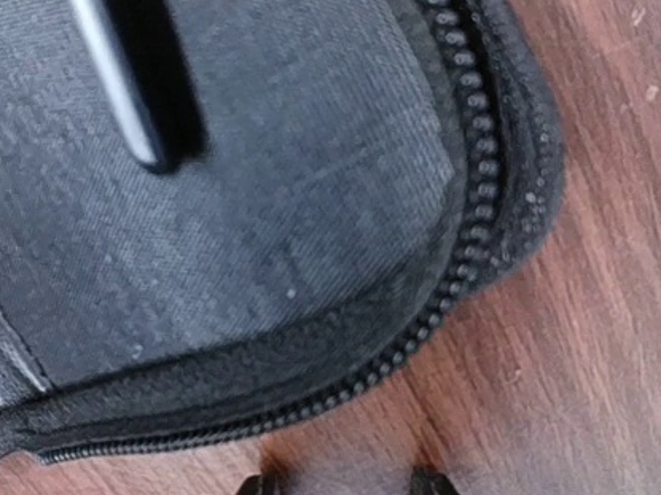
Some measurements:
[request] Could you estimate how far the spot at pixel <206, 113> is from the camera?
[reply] Depth: 71 mm.
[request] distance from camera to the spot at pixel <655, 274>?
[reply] The spot at pixel <655, 274> sits about 78 mm away.
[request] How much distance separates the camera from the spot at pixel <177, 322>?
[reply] Depth: 81 mm.
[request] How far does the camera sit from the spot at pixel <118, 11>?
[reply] The depth is 65 mm.
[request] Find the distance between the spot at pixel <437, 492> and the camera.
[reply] The camera is 83 mm from the spot at pixel <437, 492>.
